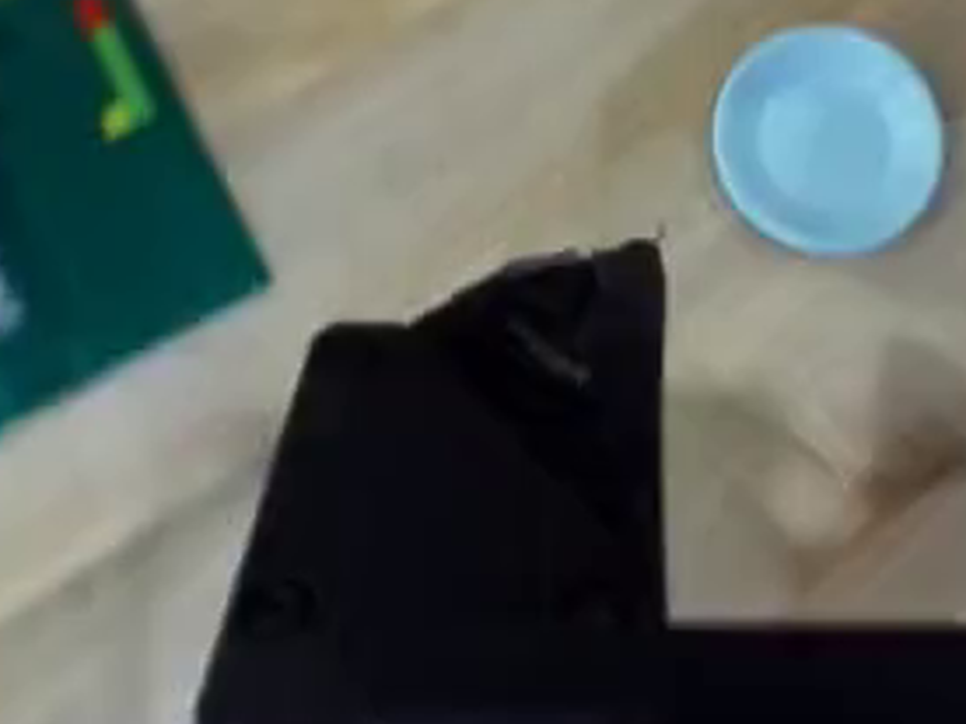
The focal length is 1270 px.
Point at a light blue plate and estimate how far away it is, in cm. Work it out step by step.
Position in the image: (827, 113)
Edge pixels: (712, 139), (943, 139)
Size in pixels = 943 - 712 = 231 px
Real size ≈ 7.9 cm
Depth = focal length × real size / size in pixels = 1270 × 7.9 / 231 = 43.4 cm
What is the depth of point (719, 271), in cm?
42.9
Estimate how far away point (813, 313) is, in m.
0.428
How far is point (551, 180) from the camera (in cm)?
43.3
